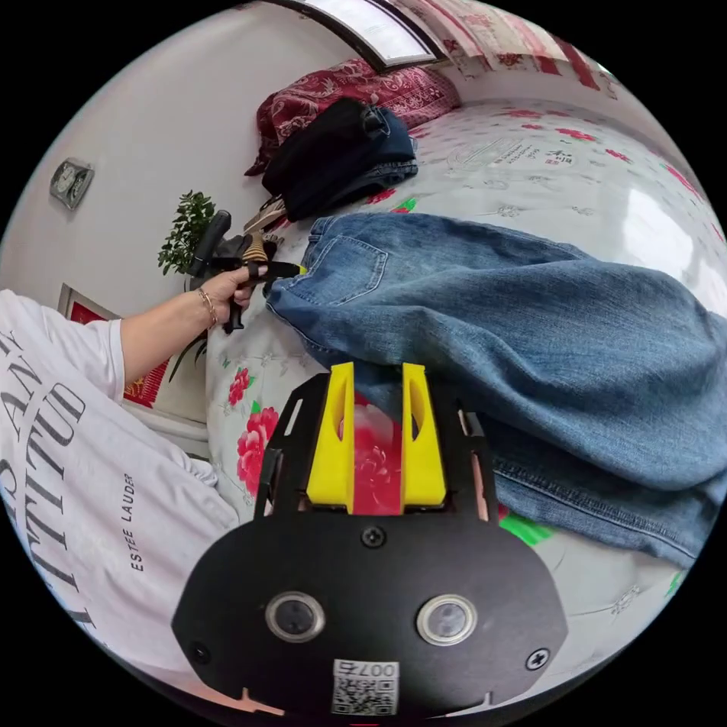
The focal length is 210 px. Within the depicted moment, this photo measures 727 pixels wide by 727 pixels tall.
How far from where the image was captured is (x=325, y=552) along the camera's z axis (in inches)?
1.53

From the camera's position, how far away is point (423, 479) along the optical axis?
6.1 cm

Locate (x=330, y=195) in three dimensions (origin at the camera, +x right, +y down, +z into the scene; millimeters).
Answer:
(-93, -472, 496)

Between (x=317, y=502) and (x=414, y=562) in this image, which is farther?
(x=317, y=502)

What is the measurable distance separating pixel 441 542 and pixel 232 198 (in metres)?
1.592

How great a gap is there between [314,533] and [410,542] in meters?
0.024

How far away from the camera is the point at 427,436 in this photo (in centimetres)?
7.6

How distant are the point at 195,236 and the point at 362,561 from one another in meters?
1.148

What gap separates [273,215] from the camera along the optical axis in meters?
0.825

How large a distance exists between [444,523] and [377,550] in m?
0.018

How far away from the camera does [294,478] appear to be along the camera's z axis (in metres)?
0.063

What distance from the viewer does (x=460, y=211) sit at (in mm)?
249

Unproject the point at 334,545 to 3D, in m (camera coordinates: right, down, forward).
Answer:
(-0.007, 0.044, 0.041)

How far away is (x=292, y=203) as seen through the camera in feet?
1.766

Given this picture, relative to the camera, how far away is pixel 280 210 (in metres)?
0.800

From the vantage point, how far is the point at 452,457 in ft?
0.221

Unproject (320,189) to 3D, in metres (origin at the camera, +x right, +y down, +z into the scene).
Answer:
(-0.118, -0.476, 0.474)

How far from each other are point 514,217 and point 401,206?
0.215 m
